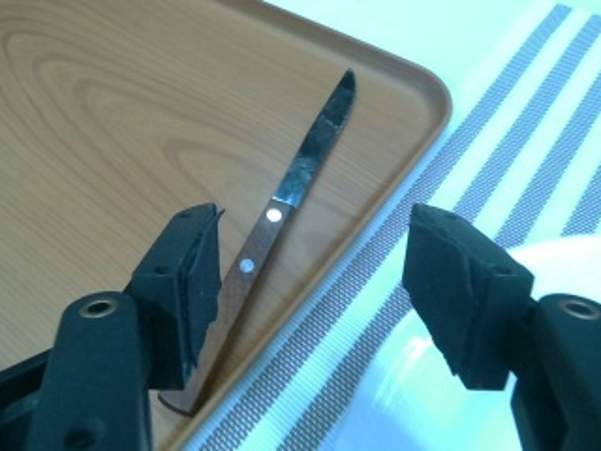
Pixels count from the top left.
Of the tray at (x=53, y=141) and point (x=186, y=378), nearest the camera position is point (x=186, y=378).
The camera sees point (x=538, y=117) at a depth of 22.8 centimetres.
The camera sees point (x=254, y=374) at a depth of 16.1 centimetres.
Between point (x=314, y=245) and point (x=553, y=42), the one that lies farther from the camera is point (x=553, y=42).
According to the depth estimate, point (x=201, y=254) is 8.6 centimetres from the camera.
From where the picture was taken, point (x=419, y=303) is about 10.0 centimetres away.
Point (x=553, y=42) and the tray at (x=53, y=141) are 30.9 centimetres apart.
